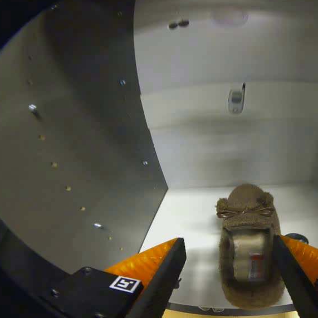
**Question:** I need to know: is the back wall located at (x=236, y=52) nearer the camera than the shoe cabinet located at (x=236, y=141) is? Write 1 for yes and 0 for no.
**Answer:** 1

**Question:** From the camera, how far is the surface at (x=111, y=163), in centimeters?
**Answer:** Roughly 25 cm

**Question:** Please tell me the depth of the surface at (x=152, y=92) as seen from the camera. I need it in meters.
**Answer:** Roughly 0.30 m

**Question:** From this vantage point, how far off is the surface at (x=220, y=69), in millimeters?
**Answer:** Roughly 236 mm

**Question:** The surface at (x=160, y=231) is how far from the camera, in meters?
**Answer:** Roughly 0.29 m

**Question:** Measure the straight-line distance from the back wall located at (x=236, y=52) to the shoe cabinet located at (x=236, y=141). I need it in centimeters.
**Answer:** Roughly 17 cm

